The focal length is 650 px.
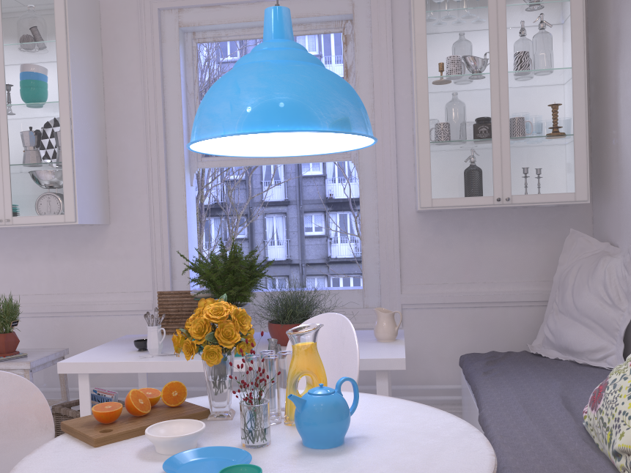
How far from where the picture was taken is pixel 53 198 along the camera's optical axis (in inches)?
137

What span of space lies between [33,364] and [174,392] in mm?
1791

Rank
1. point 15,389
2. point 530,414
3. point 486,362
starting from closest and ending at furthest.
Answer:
point 15,389, point 530,414, point 486,362

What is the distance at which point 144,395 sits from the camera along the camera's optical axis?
185 centimetres

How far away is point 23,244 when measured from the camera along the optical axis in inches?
155

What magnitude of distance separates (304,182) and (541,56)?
4122 millimetres

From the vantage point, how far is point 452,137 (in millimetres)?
3213

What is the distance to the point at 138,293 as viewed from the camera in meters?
3.84

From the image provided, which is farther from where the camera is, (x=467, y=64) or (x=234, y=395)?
(x=467, y=64)

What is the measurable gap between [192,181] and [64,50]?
994 mm

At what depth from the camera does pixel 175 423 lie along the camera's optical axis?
5.46 ft

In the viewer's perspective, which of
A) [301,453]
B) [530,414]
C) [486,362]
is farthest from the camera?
[486,362]

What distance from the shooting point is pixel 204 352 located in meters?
1.73

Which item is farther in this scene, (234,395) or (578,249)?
(578,249)

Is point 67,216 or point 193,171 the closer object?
point 67,216

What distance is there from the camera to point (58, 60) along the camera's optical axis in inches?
136

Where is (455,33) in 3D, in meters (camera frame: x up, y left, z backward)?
(1.00, -0.69, -3.21)

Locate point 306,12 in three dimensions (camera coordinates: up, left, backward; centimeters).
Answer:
(128, 5, -373)

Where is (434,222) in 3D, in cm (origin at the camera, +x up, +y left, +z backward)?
(8, -66, -362)

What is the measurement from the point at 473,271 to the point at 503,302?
0.75 ft

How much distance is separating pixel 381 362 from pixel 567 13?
1.91m

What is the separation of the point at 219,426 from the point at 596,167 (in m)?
2.57

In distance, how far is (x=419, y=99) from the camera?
3231 millimetres
